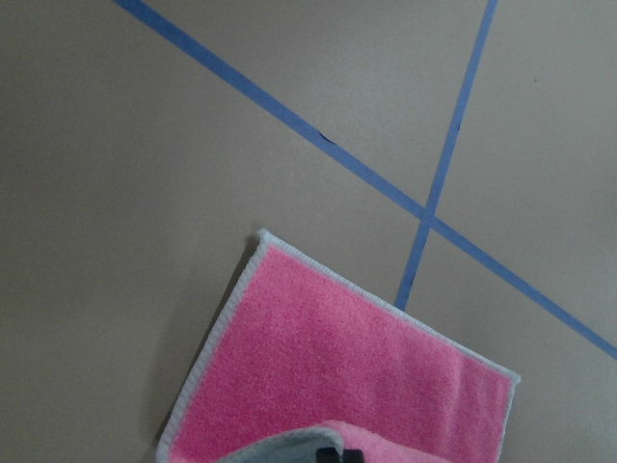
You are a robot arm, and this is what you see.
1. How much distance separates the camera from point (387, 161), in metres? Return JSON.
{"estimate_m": 0.310}
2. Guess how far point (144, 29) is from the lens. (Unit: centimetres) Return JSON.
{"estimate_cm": 23.8}
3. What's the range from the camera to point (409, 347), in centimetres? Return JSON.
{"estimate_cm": 29.7}
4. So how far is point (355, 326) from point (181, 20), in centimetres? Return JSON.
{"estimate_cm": 20.5}
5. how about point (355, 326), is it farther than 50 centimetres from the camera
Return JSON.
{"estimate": false}
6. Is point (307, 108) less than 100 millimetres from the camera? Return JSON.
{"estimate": false}
